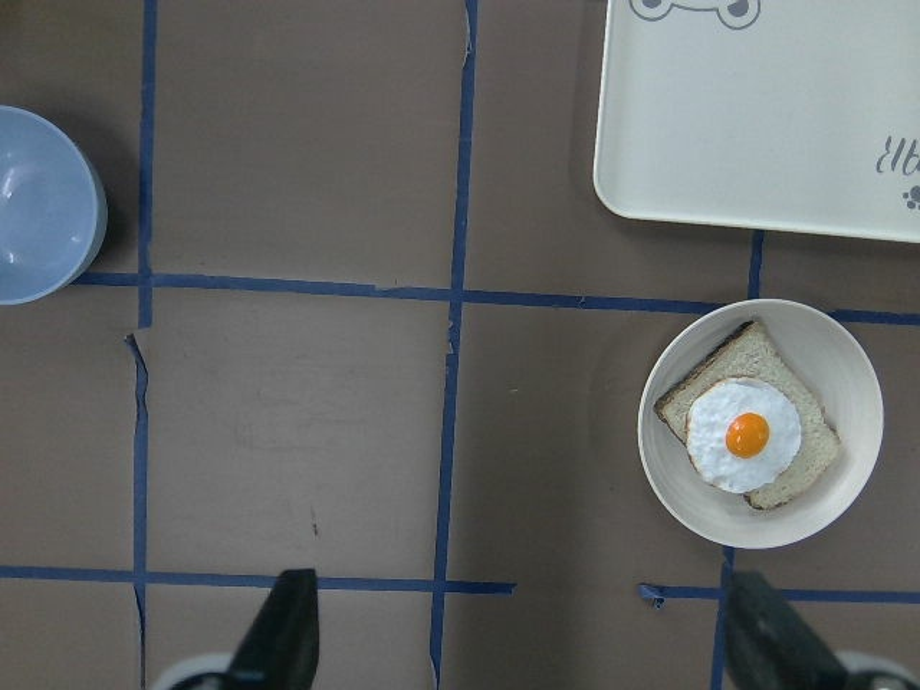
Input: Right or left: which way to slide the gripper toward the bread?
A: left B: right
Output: B: right
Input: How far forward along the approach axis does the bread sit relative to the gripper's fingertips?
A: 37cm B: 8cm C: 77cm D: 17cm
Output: A: 37cm
